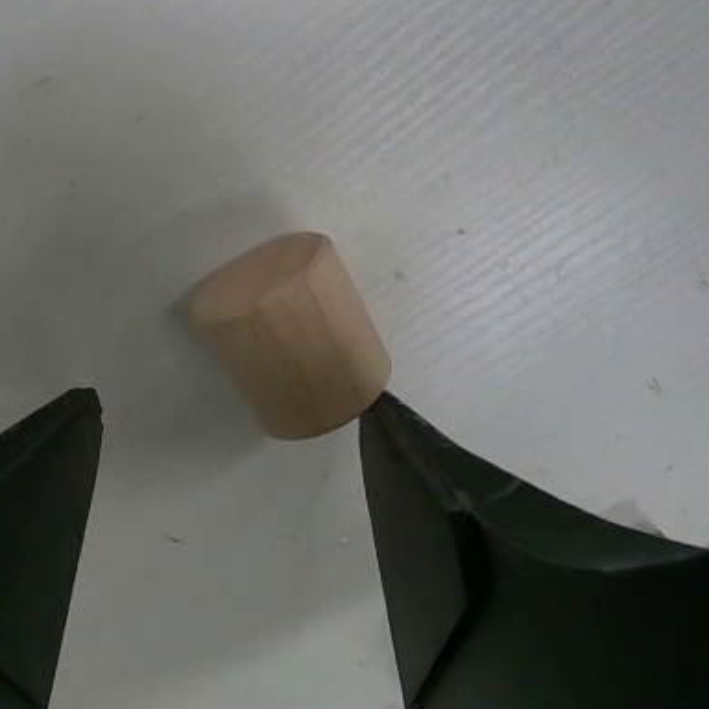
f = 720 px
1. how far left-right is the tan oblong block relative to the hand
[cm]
1.1 cm to the right
